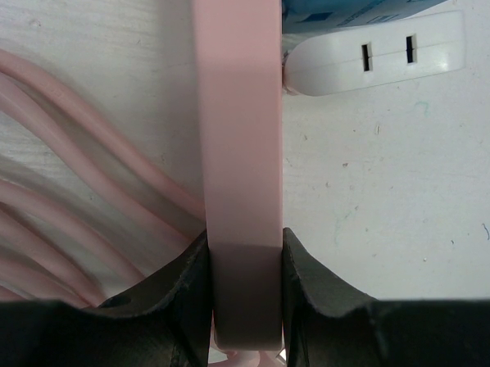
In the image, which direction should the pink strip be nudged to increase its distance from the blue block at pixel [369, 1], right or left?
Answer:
Left.
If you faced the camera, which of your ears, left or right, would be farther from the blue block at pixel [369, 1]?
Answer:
Right.
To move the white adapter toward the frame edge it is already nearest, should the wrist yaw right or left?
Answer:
Left.
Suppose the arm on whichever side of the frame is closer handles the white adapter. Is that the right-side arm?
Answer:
Yes.
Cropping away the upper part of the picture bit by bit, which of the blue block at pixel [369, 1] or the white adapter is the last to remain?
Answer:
The white adapter.
